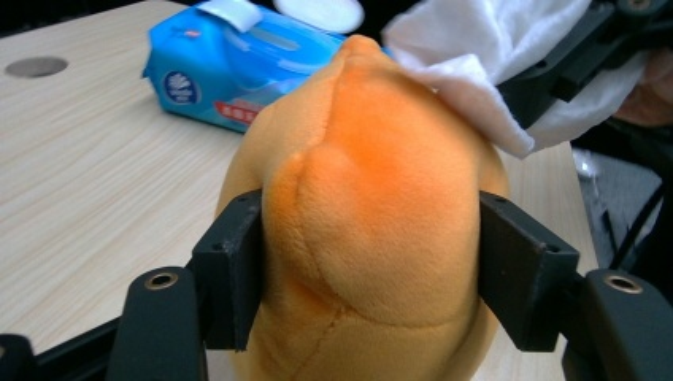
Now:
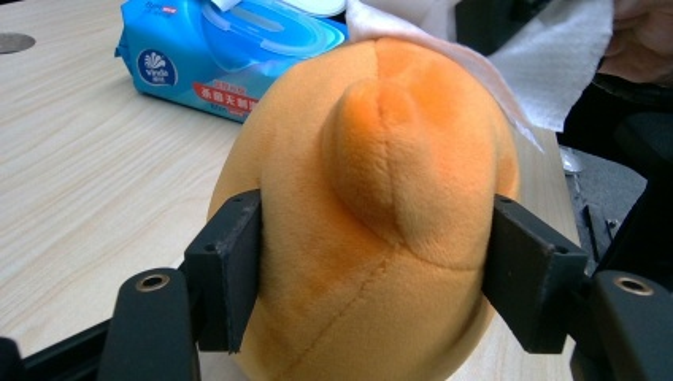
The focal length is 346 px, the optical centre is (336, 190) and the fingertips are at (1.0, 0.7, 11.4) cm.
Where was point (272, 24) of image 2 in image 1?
[289, 43]
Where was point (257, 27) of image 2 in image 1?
[275, 47]
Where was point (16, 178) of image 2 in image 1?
[56, 194]
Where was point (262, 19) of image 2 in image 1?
[280, 39]
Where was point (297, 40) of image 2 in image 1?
[314, 58]
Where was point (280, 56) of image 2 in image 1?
[297, 75]
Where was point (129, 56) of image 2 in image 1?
[155, 77]
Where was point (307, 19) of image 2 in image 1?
[322, 37]
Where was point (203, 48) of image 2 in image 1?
[224, 69]
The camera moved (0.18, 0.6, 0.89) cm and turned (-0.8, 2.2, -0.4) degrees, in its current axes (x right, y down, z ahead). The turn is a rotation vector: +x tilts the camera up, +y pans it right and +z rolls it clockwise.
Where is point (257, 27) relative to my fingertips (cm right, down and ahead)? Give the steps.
Same point in image 1: (275, 47)
Lens distortion: small
Without the rotation = (275, 47) rotated by (0.8, -2.2, 0.4) degrees = (262, 40)
Disparity in y = 40 − 27 = 13 px
Pixels from centre = 40 − 190 = -150 px
Depth = (focal length × move down − pixels from centre × move ahead) ÷ disparity = (346 × 0.6 − (-150) × 0.89) ÷ 13 = (207.6 − (-133.5)) ÷ 13 = 341.1 ÷ 13 = 26.2 cm
Right of the camera = (x − centre x) × depth ÷ focal length = (257 − 336) × 26.2 ÷ 346 = -6.0 cm
Down from the camera = (y − centre y) × depth ÷ focal length = (27 − 190) × 26.2 ÷ 346 = -12.3 cm
Offset = (right, down, depth) − fingertips = (-6.0, -12.3, 26.2) − (1.0, 0.7, 11.4) = (-7.0, -13.0, 14.8) cm
Is that point where the fingertips would close? no
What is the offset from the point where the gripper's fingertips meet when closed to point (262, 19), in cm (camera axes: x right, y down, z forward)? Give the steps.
Same point in image 1: (280, 39)
Lens distortion: small
Without the rotation = (280, 39) rotated by (0.8, -2.2, 0.4) degrees = (267, 32)
Disparity in y = 32 − 19 = 13 px
Pixels from centre = 32 − 190 = -158 px
Depth = (focal length × move down − pixels from centre × move ahead) ÷ disparity = (346 × 0.6 − (-158) × 0.89) ÷ 13 = (207.6 − (-140.62)) ÷ 13 = 348.22 ÷ 13 = 26.8 cm
Right of the camera ≈ -5.8 cm
Down from the camera ≈ -13.4 cm
Offset = (right, down, depth) − fingertips = (-5.8, -13.4, 26.8) − (1.0, 0.7, 11.4) = (-6.8, -14.1, 15.4) cm
Is that point where the fingertips would close? no
